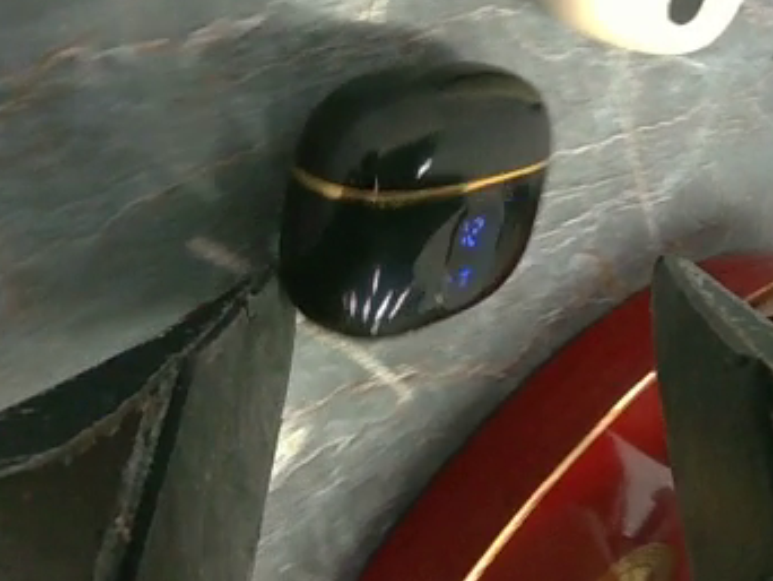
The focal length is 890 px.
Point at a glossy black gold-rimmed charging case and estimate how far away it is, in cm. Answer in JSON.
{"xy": [419, 166], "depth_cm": 12.9}
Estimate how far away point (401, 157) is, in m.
0.127
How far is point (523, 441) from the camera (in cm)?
19.7
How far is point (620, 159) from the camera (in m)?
0.209
